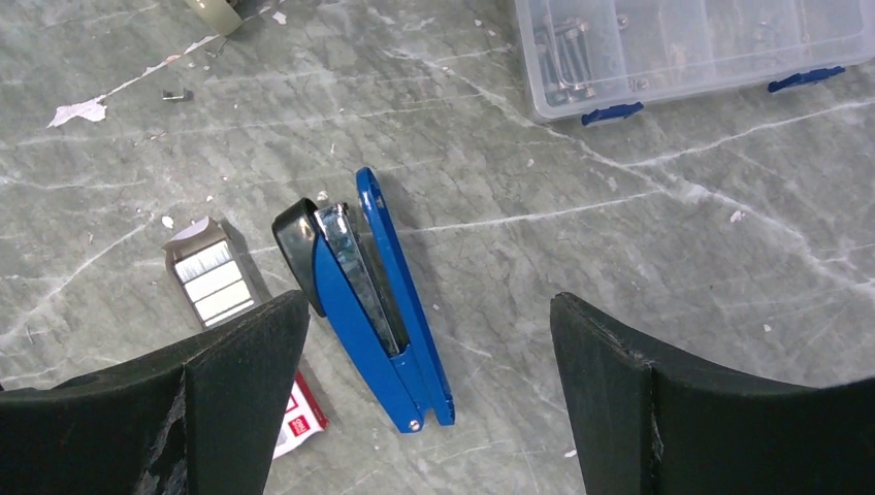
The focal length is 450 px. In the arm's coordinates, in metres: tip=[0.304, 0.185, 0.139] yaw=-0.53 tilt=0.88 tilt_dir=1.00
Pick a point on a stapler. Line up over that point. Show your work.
Stapler: at (351, 272)
Where the gripper would land: (427, 276)
Error right in the image ≈ -0.044 m
Error up in the image ≈ 0.004 m
Image right, in the arm's axes = (cos(yaw), sin(yaw)) = (cos(-0.53), sin(-0.53)) = (0.863, -0.506)
Image up, in the arm's axes = (-sin(yaw), cos(yaw)) = (0.506, 0.863)
Move = error right × image right + error up × image up = -0.044 × (0.863, -0.506) + 0.004 × (0.506, 0.863) = (-0.036, 0.026) m
Goal = tip + move = (0.304, 0.185) + (-0.036, 0.026) = (0.268, 0.211) m
Distance to move = √((-0.036)² + 0.026²) = 0.044 m
Lined up before the move (within 0.02 m)? 0.044 ≥ 0.02, so no
